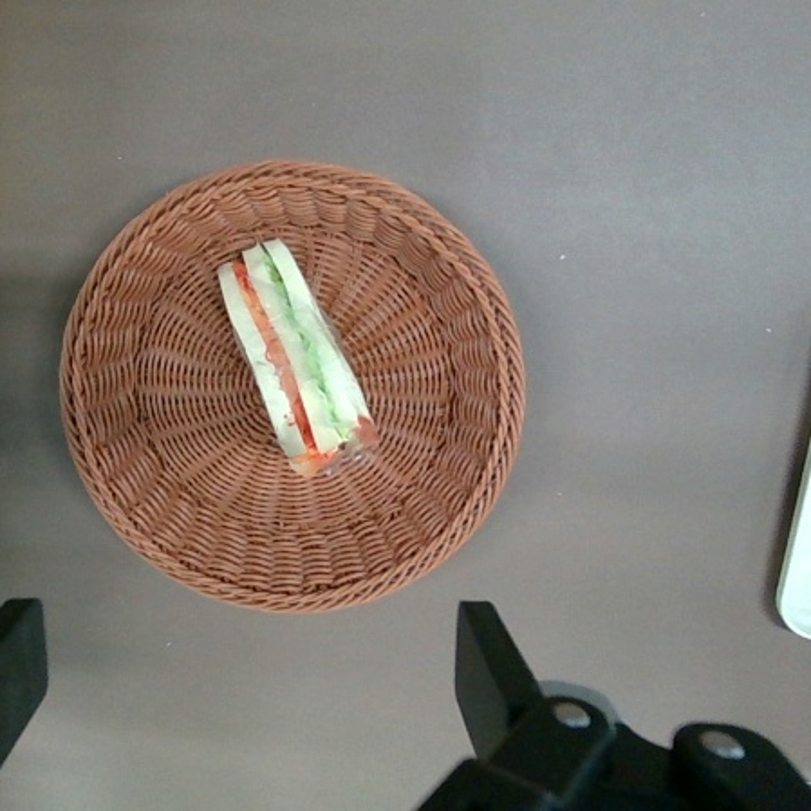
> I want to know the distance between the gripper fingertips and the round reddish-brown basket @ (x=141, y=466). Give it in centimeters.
34.1
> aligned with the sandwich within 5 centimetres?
yep
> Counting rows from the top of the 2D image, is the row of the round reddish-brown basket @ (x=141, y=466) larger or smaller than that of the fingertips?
smaller
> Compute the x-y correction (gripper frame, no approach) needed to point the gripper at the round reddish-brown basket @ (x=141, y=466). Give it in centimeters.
left 10.2 and down 5.7
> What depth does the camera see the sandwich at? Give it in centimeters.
40.8
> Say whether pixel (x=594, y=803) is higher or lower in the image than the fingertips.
lower
